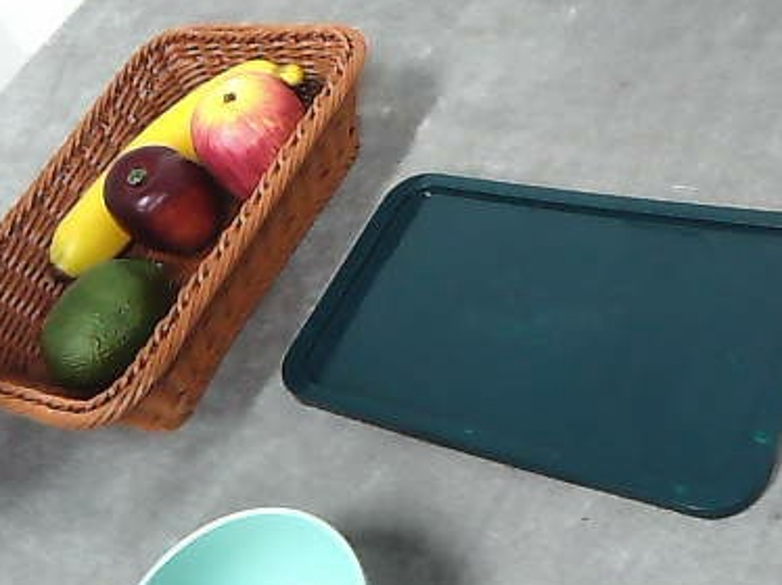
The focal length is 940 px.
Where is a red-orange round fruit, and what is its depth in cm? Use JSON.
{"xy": [245, 126], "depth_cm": 54.4}
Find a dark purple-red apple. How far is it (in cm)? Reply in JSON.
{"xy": [166, 197], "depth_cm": 54.6}
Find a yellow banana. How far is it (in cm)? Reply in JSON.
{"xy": [88, 230], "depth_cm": 57.0}
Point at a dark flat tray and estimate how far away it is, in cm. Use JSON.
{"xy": [580, 335], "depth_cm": 46.6}
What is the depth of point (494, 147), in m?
0.567
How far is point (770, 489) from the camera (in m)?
0.392
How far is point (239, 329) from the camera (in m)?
0.553
